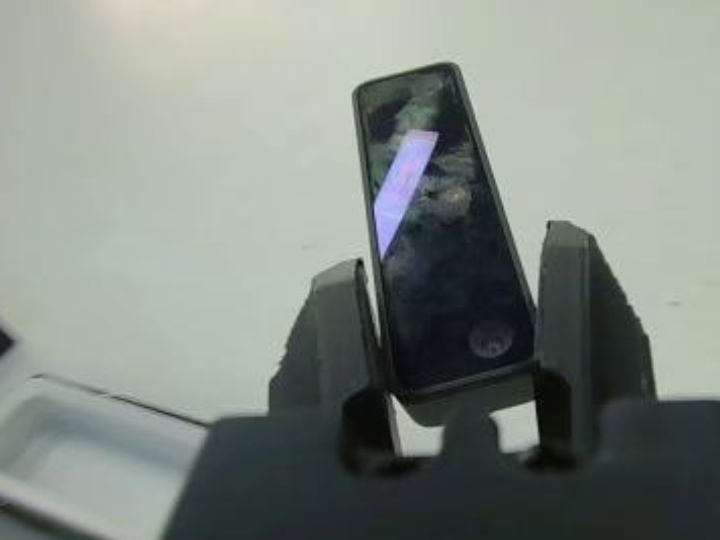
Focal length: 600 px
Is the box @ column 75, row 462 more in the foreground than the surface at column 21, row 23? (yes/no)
Yes
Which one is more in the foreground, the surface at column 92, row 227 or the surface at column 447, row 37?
In this photo, of the surface at column 92, row 227 and the surface at column 447, row 37, the one closer to the camera is the surface at column 92, row 227.
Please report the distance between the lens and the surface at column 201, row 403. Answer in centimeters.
From the lens, the surface at column 201, row 403 is about 26.0cm away.
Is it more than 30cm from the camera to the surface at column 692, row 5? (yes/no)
Yes
